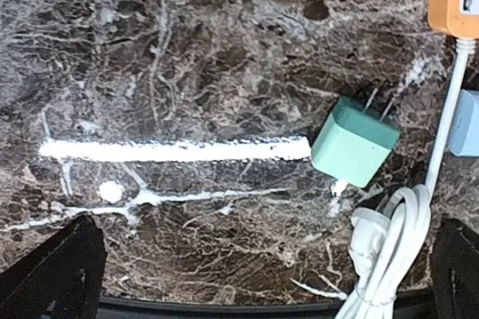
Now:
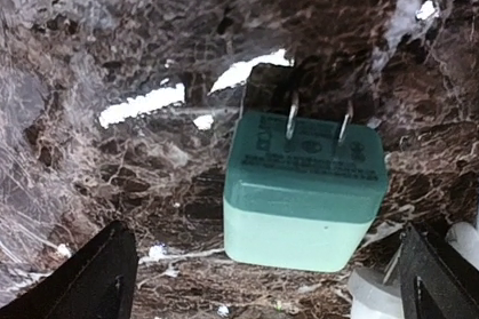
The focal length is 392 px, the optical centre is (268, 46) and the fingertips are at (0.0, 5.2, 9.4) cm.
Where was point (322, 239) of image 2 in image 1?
[368, 155]
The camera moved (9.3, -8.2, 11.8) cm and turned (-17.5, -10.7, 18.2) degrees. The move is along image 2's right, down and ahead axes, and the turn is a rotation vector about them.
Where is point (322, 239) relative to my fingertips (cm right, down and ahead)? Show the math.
In image 1: (368, 155)
Lens distortion: large, but it mostly cancels out here
With the camera's turn undone = (368, 155) rotated by (17.5, 10.7, -18.2) degrees = (458, -13)
Disparity in y = -13 − 239 = -252 px
Pixels from centre = -13 − 46 = -59 px
Depth = (focal length × move down − pixels from centre × move ahead) ÷ disparity = (392 × (-8.2) − (-59) × 11.8) ÷ (-252) = (-3214.4 − (-696.2)) ÷ (-252) = -2518.2 ÷ (-252) = 10.0 cm
Right of the camera ≈ 1.5 cm
Down from the camera ≈ 5.4 cm
From the fingertips = (right, down, depth) − fingertips = (1.5, 5.4, 10.0) − (0.0, 5.2, 9.4) = (1.5, 0.2, 0.6) cm
Between the fingers? yes
